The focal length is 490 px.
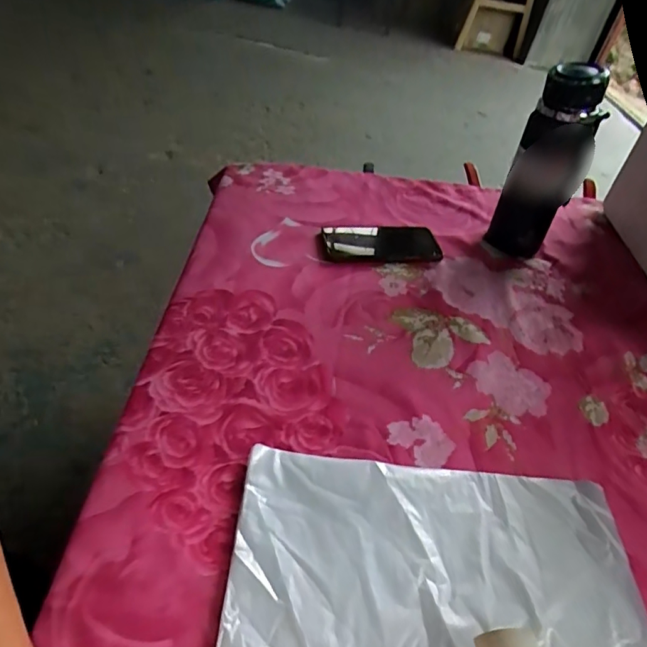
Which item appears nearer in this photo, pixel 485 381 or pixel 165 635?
pixel 165 635

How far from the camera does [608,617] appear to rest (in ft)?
1.173

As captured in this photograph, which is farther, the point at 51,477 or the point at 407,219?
the point at 51,477

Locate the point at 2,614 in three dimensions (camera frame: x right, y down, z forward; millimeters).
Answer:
(-186, 169, 284)

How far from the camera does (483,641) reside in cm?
31.6

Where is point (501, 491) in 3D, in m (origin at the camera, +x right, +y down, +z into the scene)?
(0.155, 0.146, 0.426)

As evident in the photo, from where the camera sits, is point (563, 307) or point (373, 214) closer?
point (563, 307)

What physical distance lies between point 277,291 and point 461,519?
32.2 cm

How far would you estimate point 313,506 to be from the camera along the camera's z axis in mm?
400

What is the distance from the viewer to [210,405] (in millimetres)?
468

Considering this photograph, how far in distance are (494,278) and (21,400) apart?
40.89 inches

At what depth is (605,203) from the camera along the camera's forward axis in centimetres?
81.7

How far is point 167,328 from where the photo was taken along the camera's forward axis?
544 mm

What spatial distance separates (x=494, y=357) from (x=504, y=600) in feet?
0.839

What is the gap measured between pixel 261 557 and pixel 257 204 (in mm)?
508

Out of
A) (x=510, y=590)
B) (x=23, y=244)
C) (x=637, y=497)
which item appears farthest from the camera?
(x=23, y=244)

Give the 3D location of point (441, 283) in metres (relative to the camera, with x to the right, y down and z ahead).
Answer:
(0.152, -0.051, 0.630)

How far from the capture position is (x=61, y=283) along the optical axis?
1.518 m

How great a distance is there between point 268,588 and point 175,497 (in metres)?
0.106

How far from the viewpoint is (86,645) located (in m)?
0.322

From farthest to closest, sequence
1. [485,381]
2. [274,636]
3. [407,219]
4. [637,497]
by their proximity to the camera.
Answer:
[407,219], [485,381], [637,497], [274,636]

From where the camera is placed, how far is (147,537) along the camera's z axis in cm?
37.5

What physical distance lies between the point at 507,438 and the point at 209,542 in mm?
290
